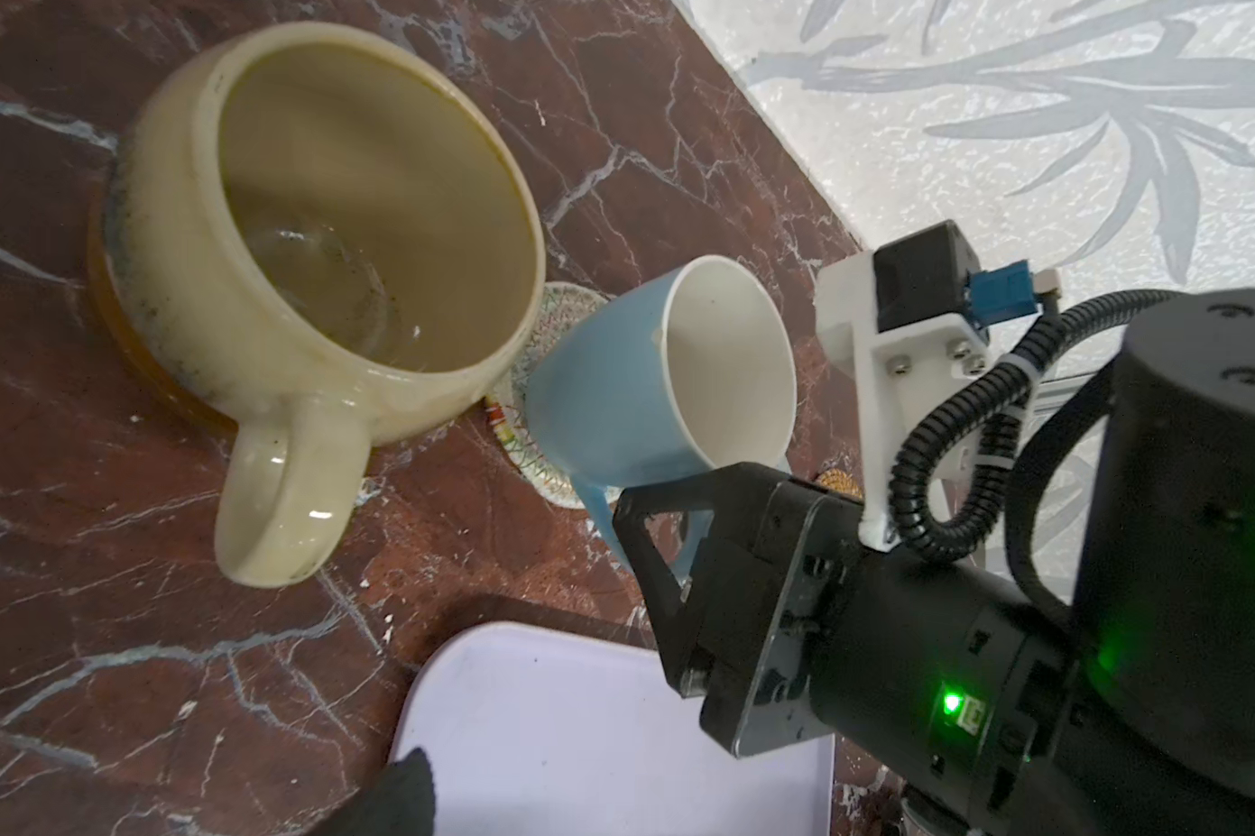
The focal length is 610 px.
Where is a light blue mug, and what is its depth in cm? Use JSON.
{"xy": [659, 395], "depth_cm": 21.0}
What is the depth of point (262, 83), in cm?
14.5
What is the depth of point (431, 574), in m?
0.246
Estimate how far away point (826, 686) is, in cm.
16.4
